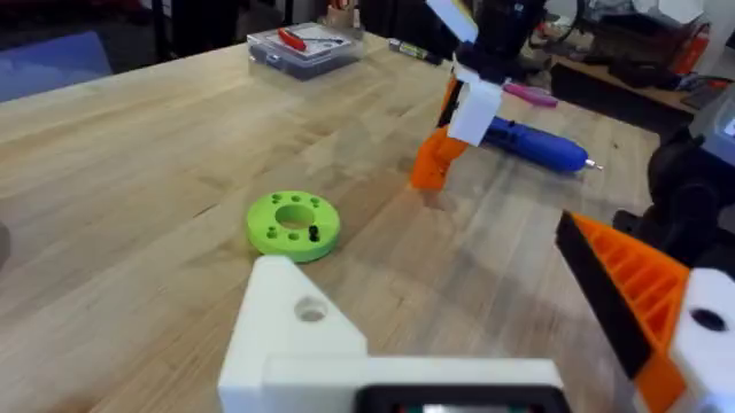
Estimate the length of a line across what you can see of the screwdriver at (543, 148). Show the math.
True size ≈ 4.4 cm
Edge pixels: (539, 163), (549, 133)
Size in the image = sqrt((549 - 539)^2 + (163 - 133)^2) = 32 px
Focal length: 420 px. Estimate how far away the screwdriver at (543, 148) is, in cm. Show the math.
Distance = focal length * true size / size in the image = 420 * 4.4 / 32 = 57.8 cm
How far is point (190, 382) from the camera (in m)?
0.28
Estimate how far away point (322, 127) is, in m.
0.60
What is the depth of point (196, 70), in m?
0.67
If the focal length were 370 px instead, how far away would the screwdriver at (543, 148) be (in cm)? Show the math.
Distance = focal length * true size / size in the image = 370 * 4.4 / 32 = 50.9 cm
